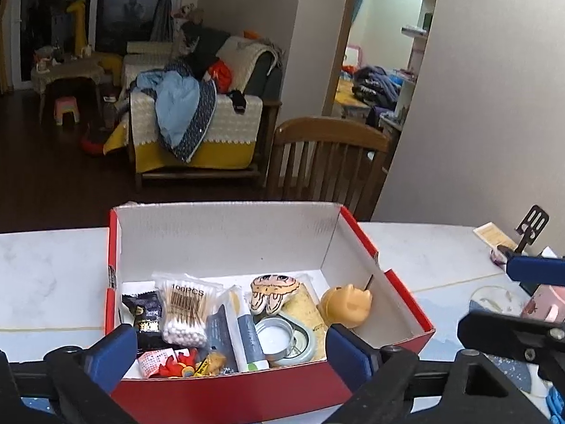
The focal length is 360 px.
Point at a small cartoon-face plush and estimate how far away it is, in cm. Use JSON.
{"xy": [271, 291], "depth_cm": 35.3}
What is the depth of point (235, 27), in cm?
252.2
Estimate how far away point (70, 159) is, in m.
2.273
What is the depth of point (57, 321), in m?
0.364
